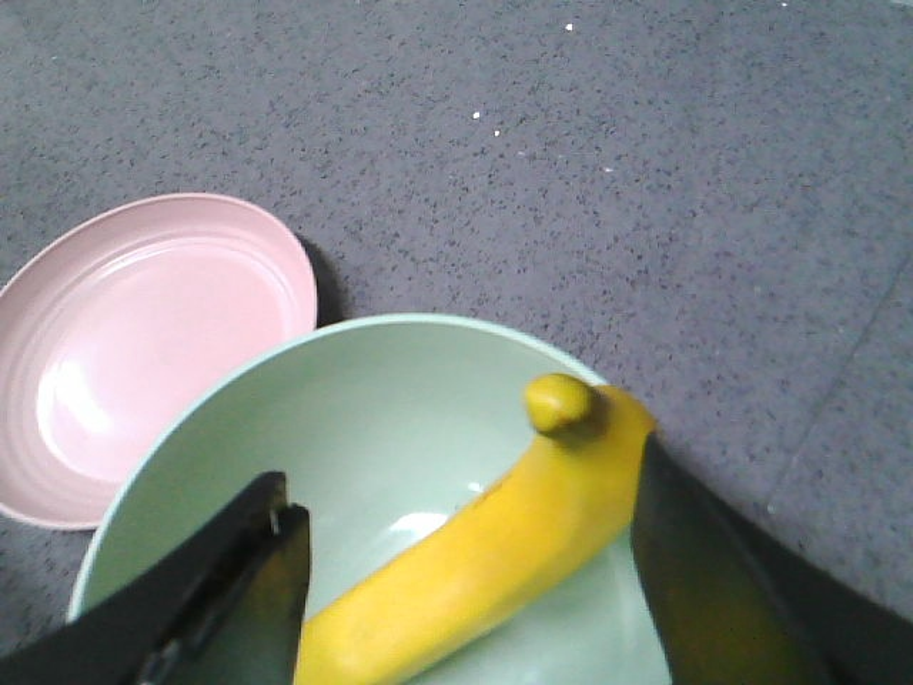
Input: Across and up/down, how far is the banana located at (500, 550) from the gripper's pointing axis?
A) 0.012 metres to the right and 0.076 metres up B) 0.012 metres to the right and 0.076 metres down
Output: B
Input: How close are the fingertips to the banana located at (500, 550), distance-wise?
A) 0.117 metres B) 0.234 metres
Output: A
